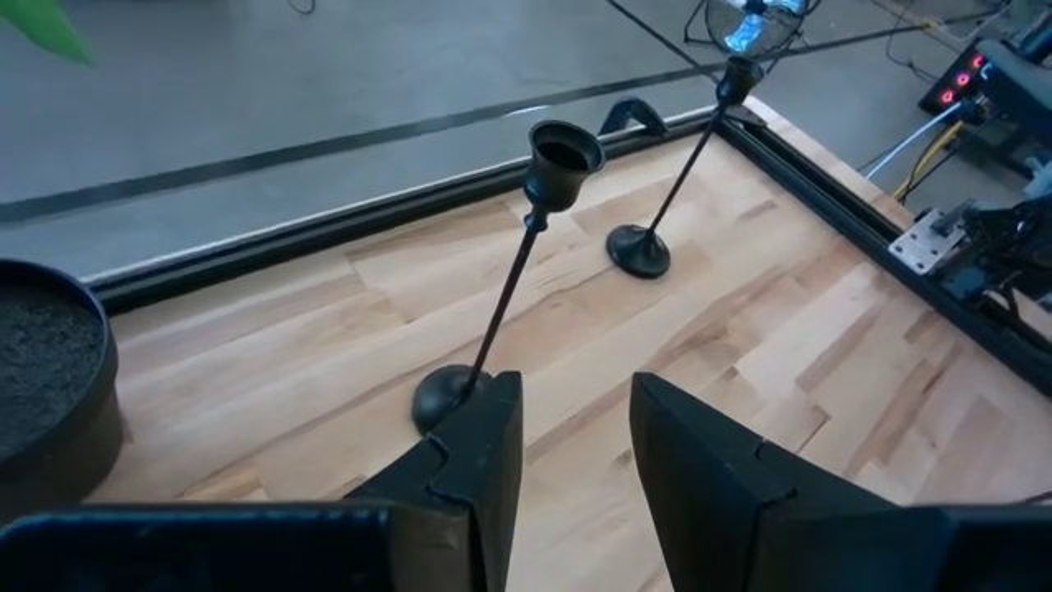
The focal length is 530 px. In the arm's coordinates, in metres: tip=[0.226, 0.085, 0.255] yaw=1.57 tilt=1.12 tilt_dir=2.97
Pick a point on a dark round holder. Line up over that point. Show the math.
Dark round holder: at (636, 249)
Where the gripper would land: below the image
Offset right in the image ≈ 0.177 m
Offset up in the image ≈ 0.341 m
Image right, in the arm's axes = (cos(yaw), sin(yaw)) = (cos(1.57), sin(1.57)) = (0.001, 1.000)
Image up, in the arm's axes = (-sin(yaw), cos(yaw)) = (-1.000, 0.001)
Move = offset right × image right + offset up × image up = 0.177 × (0.001, 1.000) + 0.341 × (-1.000, 0.001) = (-0.341, 0.177) m
New position = tip + move = (0.226, 0.085) + (-0.341, 0.177) = (-0.115, 0.262) m
Length of the move = √((-0.341)² + 0.177²) = 0.384 m
Lined up to begin with (within 0.02 m)? 0.384 ≥ 0.02, so no
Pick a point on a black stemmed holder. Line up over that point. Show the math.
Black stemmed holder: at (567, 148)
Where the gripper would land: below the image
Offset right in the image ≈ 0.014 m
Offset up in the image ≈ 0.140 m
Image right, in the arm's axes = (cos(yaw), sin(yaw)) = (cos(1.57), sin(1.57)) = (0.001, 1.000)
Image up, in the arm's axes = (-sin(yaw), cos(yaw)) = (-1.000, 0.001)
Move = offset right × image right + offset up × image up = 0.014 × (0.001, 1.000) + 0.140 × (-1.000, 0.001) = (-0.140, 0.014) m
New position = tip + move = (0.226, 0.085) + (-0.140, 0.014) = (0.086, 0.099) m
Length of the move = √((-0.140)² + 0.014²) = 0.141 m
Lined up to begin with (within 0.02 m)? 0.141 ≥ 0.02, so no
